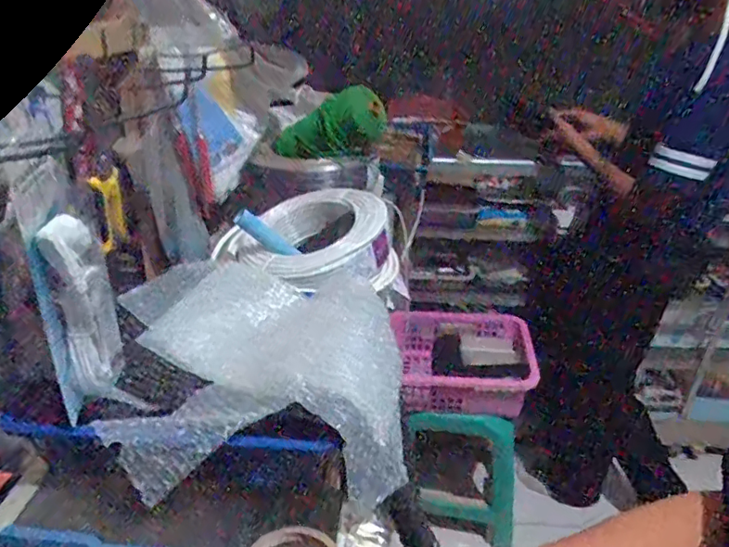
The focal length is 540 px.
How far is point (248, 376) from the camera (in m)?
0.591
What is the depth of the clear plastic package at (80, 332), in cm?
49.7
